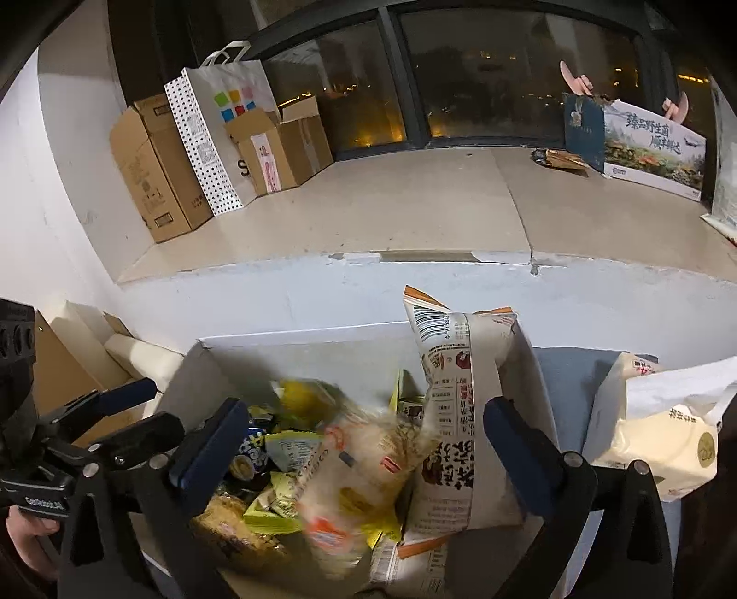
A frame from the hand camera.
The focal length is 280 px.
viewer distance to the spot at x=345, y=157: 70.9 cm.
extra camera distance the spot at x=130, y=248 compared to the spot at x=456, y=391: 46.3 cm.
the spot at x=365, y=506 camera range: 11.9 cm.
